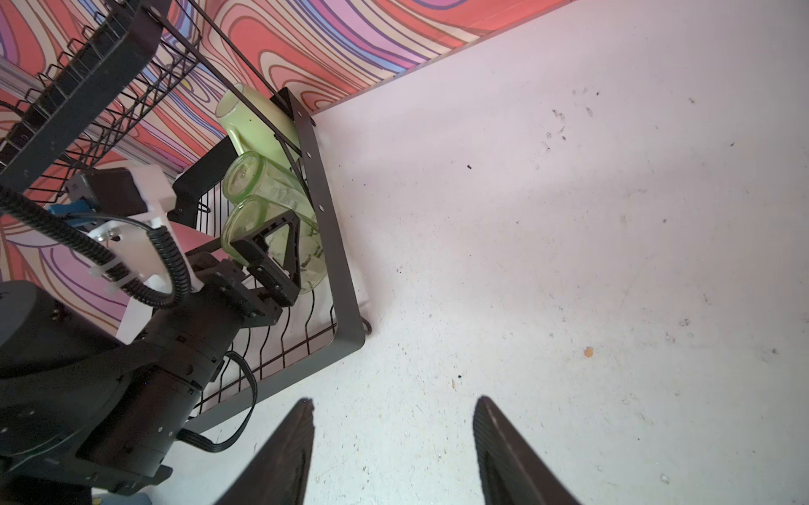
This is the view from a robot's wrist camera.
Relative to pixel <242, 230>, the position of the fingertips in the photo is lower.
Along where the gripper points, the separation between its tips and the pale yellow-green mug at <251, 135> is 354mm.
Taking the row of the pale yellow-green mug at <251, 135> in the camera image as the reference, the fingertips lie below it.
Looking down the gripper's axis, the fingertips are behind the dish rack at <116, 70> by 187mm.
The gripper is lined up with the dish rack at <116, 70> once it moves 200mm left and 106mm up.
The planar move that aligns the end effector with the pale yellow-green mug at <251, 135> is 182mm left and 46mm up.
